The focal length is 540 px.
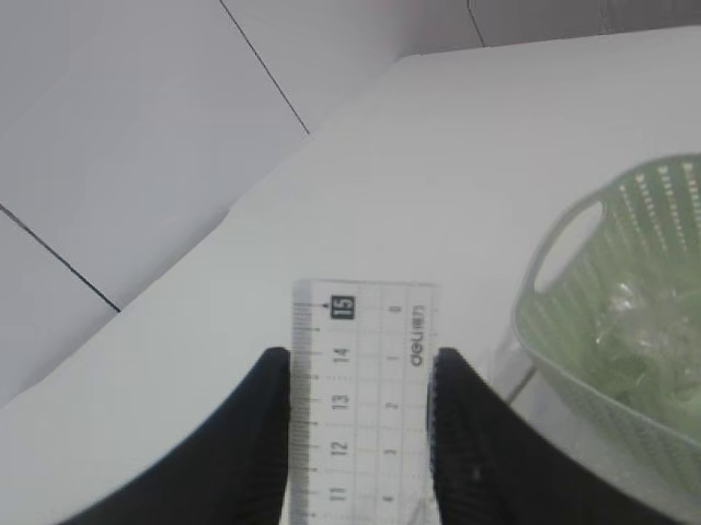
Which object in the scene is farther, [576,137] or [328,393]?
[576,137]

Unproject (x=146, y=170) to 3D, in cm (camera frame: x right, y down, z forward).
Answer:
(-28.9, -10.6, 76.5)

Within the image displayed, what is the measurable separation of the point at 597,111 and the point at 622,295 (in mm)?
294

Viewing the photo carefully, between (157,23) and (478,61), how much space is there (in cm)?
44.1

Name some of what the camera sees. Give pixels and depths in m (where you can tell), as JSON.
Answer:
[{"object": "basket", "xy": [624, 372], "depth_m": 0.301}, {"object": "plastic sheet", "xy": [646, 339], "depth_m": 0.288}, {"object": "clear ruler", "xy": [362, 406]}]

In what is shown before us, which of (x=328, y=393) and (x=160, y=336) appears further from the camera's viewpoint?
(x=160, y=336)

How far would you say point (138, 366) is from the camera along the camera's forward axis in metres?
0.63

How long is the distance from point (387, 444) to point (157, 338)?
0.60 meters

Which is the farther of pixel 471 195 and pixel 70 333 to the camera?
pixel 70 333

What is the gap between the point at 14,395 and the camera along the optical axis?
746mm

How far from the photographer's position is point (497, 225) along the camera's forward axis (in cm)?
48.1

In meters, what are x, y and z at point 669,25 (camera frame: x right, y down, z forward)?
(0.688, -0.473, 1.172)

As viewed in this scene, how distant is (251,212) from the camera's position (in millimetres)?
791

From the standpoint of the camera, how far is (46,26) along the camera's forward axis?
0.66 m

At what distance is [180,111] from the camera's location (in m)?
0.77

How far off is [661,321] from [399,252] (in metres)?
0.27

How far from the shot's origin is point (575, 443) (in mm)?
310

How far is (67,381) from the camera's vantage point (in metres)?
0.70
